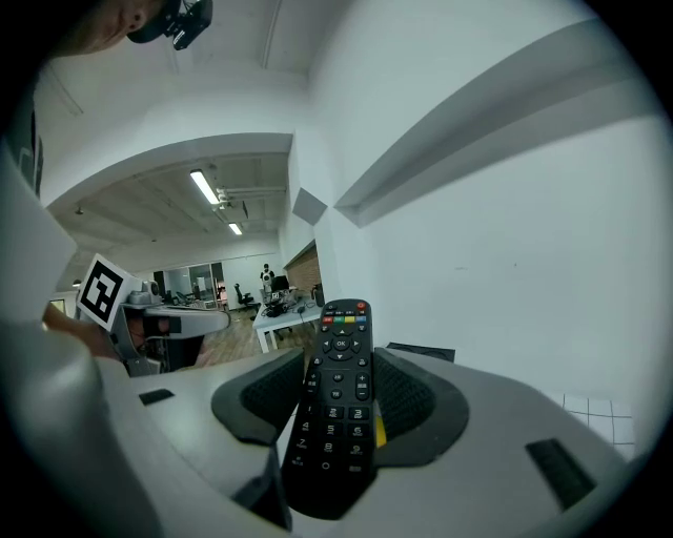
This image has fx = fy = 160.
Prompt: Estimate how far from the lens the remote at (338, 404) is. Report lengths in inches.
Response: Its depth is about 3 in.

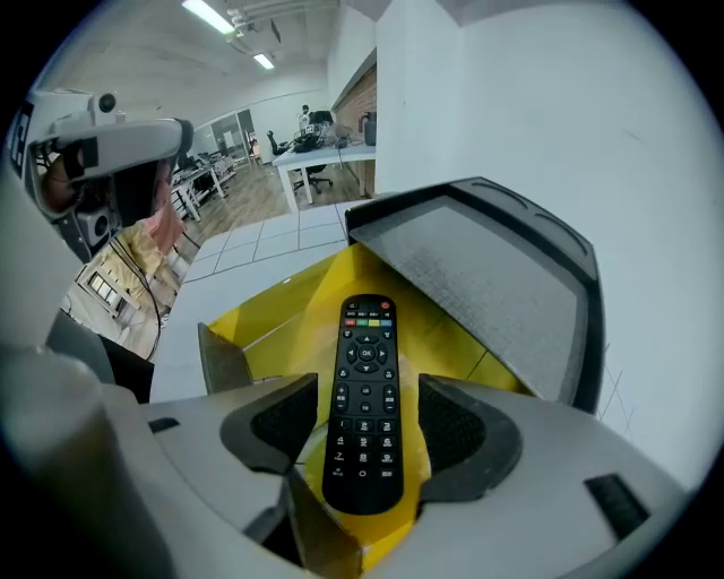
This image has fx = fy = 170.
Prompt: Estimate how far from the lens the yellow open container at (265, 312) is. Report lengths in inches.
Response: Its depth is about 5 in.

